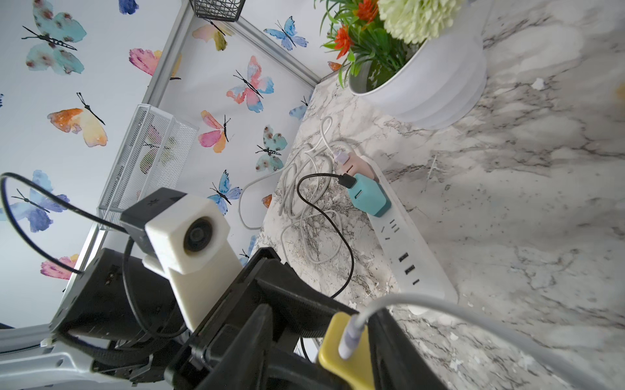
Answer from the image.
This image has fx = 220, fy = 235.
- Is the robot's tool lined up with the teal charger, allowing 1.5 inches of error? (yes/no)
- No.
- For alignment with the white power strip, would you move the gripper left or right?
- Right.
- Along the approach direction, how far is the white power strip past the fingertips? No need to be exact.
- Approx. 5 inches.
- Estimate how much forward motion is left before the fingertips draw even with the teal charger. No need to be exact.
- Approx. 6 inches.
